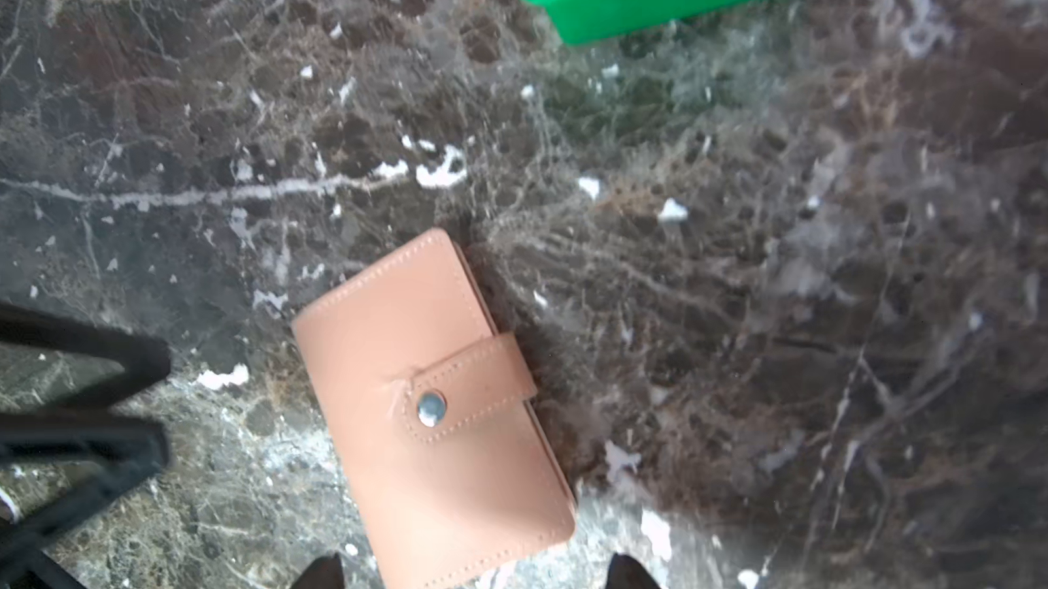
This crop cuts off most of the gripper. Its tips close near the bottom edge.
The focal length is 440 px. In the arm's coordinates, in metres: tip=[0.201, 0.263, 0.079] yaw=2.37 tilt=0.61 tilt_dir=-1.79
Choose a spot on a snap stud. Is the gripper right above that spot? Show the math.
Snap stud: at (430, 406)
Spot straight below the gripper: (523, 502)
Error right in the image ≈ -0.030 m
Error up in the image ≈ 0.028 m
Image right, in the arm's axes = (cos(yaw), sin(yaw)) = (cos(2.37), sin(2.37)) = (-0.717, 0.697)
Image up, in the arm's axes = (-sin(yaw), cos(yaw)) = (-0.697, -0.717)
Move = error right * image right + error up * image up = -0.030 * (-0.717, 0.697) + 0.028 * (-0.697, -0.717) = (0.002, -0.041) m
New position = tip + move = (0.201, 0.263) + (0.002, -0.041) = (0.203, 0.222) m
Distance to move = sqrt(0.002^2 + (-0.041)^2) = 0.041 m
Lined up (within 0.02 m)? 0.041 >= 0.02, so no
